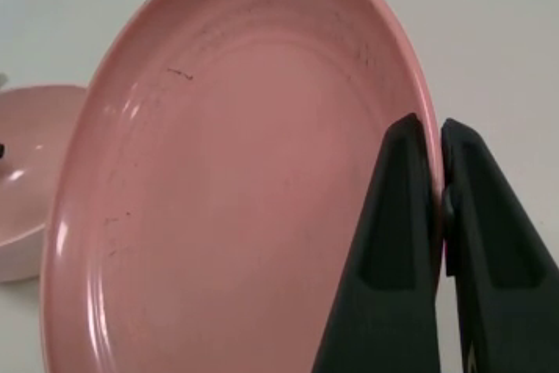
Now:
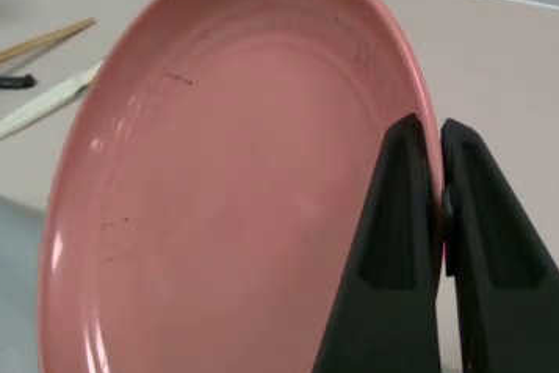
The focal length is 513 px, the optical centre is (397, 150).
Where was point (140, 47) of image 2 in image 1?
moved
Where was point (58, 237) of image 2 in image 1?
moved
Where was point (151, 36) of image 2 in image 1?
moved
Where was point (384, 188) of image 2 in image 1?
on the gripper
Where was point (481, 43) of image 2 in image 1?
[423, 31]
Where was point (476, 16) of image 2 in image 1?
out of view
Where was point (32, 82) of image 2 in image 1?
out of view
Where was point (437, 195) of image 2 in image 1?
on the gripper
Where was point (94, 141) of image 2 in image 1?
moved
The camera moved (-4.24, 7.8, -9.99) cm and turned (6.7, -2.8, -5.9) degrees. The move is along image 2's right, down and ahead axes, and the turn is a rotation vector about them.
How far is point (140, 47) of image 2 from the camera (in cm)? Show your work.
Match in image 1: it moved, so can't triangulate
Estimated depth: about 17.5 cm
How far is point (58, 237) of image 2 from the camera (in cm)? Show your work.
Match in image 1: it moved, so can't triangulate
Estimated depth: about 18.1 cm
